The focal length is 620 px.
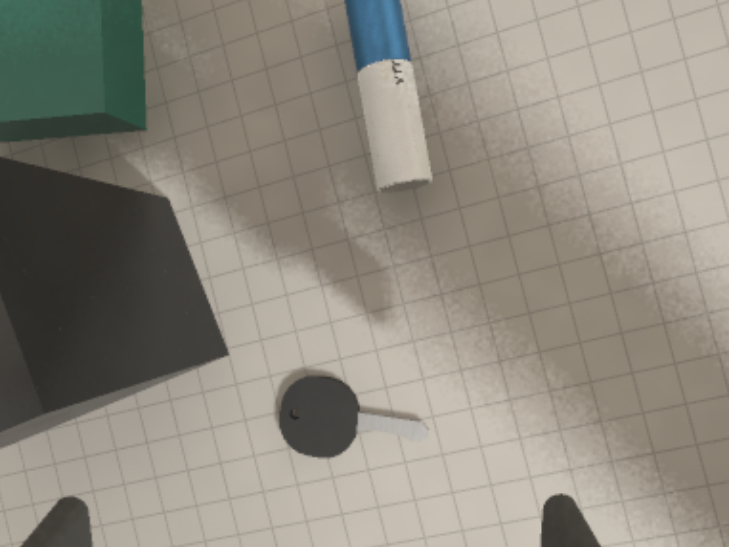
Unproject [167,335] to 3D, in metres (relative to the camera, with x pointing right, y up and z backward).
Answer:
(-0.060, -0.019, -0.189)

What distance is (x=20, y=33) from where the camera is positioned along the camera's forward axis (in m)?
0.211

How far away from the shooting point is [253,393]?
22.4 centimetres

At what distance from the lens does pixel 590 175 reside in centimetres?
20.2

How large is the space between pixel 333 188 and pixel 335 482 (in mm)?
104

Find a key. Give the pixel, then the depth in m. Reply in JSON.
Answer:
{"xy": [333, 417], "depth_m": 0.214}

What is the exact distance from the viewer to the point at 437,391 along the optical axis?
0.694 ft

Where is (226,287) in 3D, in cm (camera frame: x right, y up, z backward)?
(-5.0, -0.5, -22.5)

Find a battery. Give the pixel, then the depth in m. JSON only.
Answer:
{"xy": [387, 87], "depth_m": 0.196}

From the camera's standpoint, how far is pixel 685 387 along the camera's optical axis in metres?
0.197

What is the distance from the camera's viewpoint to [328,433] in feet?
0.704

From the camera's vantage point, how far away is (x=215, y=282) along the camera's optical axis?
22.6cm

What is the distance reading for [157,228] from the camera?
21.2 centimetres
